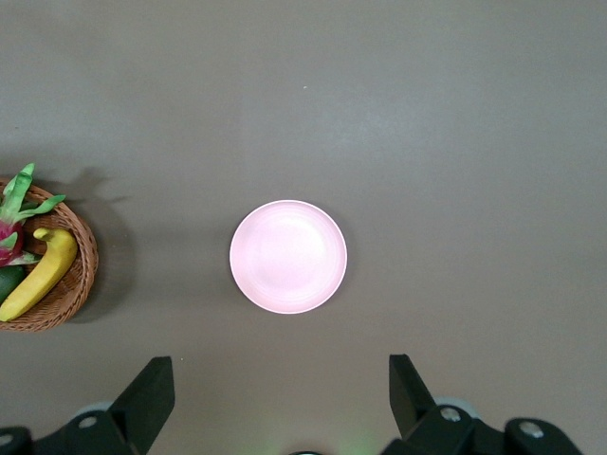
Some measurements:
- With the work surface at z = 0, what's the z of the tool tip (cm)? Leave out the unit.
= 47.5
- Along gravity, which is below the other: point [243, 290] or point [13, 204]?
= point [243, 290]
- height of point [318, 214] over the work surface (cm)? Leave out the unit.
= 1.6
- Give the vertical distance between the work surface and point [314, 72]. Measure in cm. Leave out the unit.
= 0.0
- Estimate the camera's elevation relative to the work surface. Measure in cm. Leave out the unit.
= 62.8
